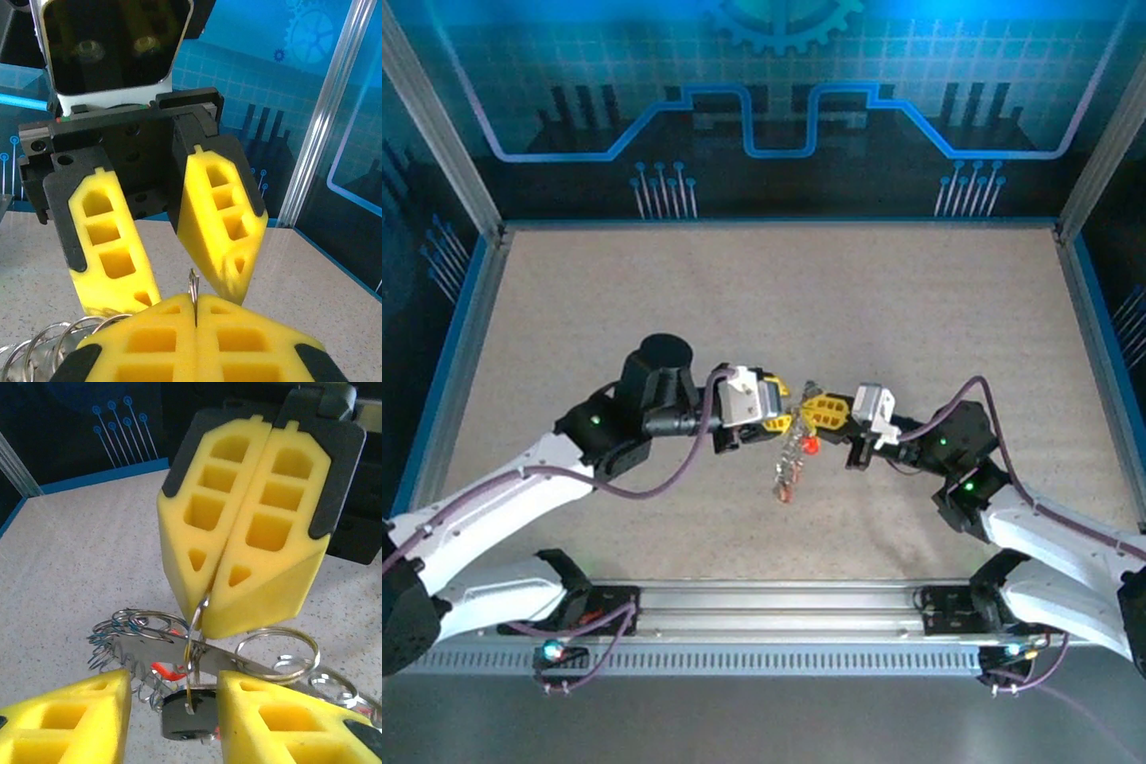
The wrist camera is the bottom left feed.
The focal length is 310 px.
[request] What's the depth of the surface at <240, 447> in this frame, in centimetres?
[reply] 9.9 cm
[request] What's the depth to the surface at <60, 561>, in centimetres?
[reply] 54.3 cm
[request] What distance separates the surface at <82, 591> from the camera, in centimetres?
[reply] 47.8 cm
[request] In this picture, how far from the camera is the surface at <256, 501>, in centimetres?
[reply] 8.8 cm
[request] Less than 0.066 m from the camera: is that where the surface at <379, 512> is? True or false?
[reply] False
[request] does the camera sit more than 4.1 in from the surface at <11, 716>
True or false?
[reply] False
